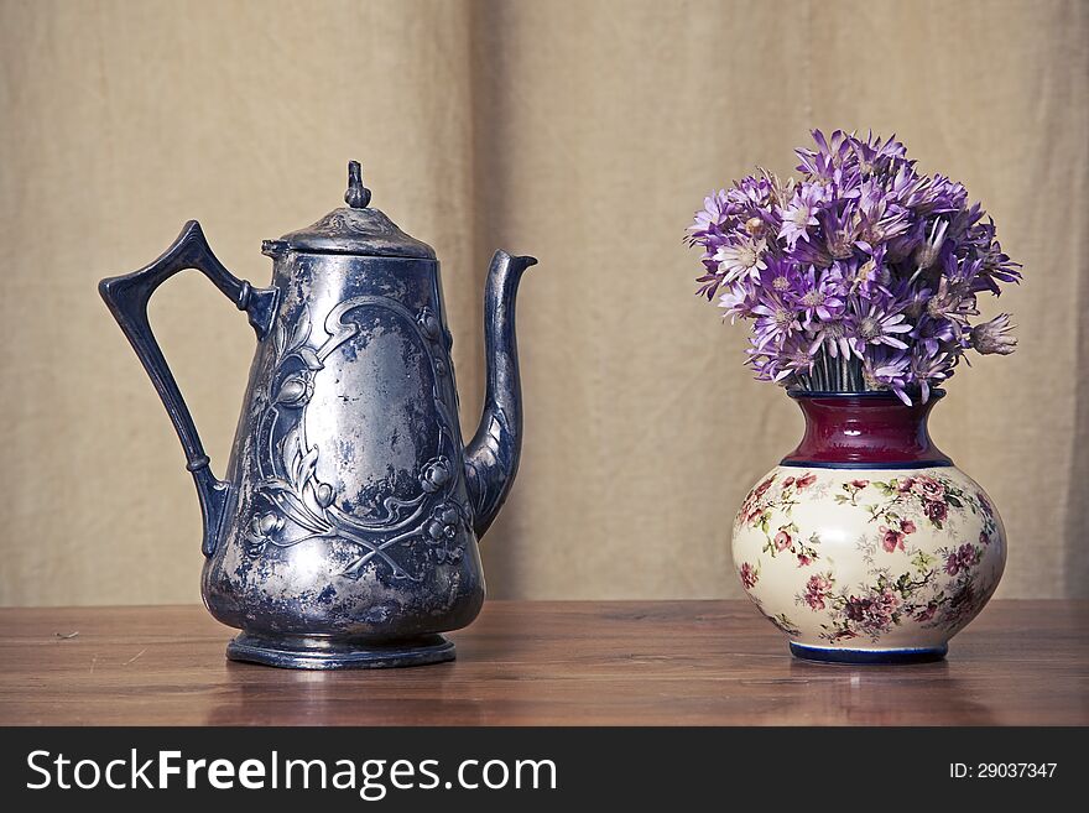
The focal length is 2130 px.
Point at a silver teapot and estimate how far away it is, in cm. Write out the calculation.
Location: (344, 444)
Endpoints: (352, 162), (359, 663)
Apparent size = √((359 - 352)² + (663 - 162)²) = 501 px
Physical size ≈ 23.9 cm
Distance from the camera = focal length · physical size / apparent size = 2130 · 23.9 / 501 = 101.6 cm
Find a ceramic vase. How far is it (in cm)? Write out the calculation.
Location: (868, 536)
Endpoints: (830, 395), (902, 662)
Apparent size = √((902 - 830)² + (662 - 395)²) = 277 px
Physical size ≈ 13.2 cm
Distance from the camera = focal length · physical size / apparent size = 2130 · 13.2 / 277 = 101.5 cm
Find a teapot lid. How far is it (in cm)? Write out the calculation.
Location: (353, 229)
Endpoints: (266, 240), (433, 249)
Apparent size = √((433 - 266)² + (249 - 240)²) = 167 px
Physical size ≈ 8.1 cm
Distance from the camera = focal length · physical size / apparent size = 2130 · 8.1 / 167 = 103.3 cm
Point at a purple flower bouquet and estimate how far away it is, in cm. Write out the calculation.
Location: (854, 271)
Endpoints: (691, 229), (1007, 316)
Apparent size = √((1007 - 691)² + (316 - 229)²) = 328 px
Physical size ≈ 15.6 cm
Distance from the camera = focal length · physical size / apparent size = 2130 · 15.6 / 328 = 101.3 cm
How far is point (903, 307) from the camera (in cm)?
100.3
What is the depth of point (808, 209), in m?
0.995
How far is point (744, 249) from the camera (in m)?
1.024
